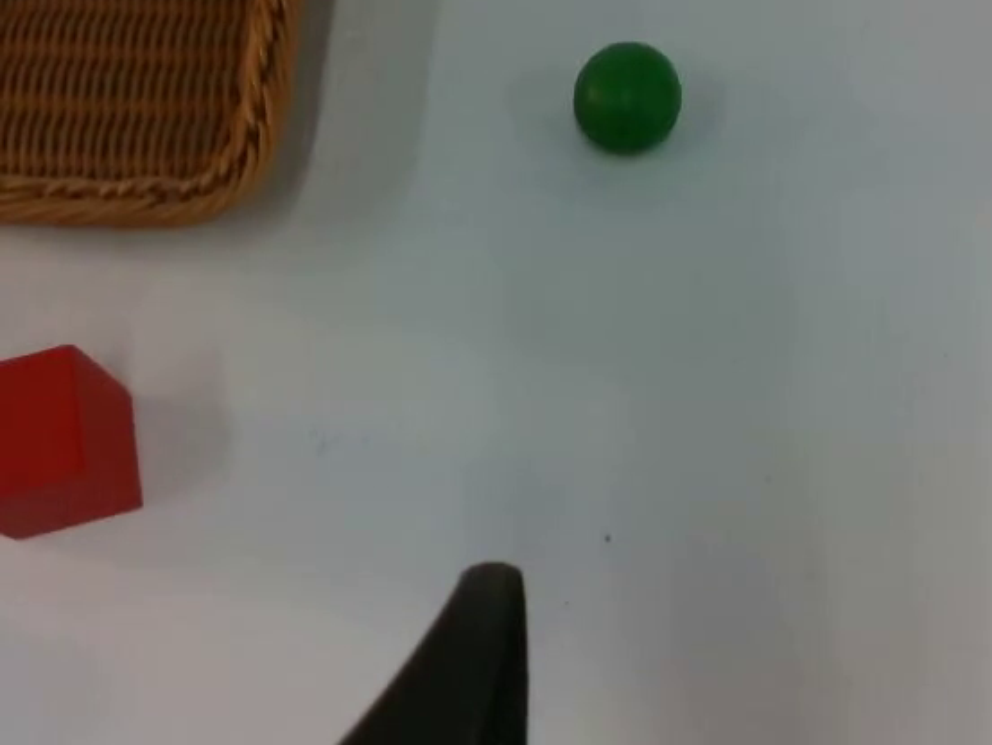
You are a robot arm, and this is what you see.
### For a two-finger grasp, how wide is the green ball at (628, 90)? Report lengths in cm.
4.3 cm

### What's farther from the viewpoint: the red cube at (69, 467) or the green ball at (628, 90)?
The green ball

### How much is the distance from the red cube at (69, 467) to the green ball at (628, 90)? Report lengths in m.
0.246 m

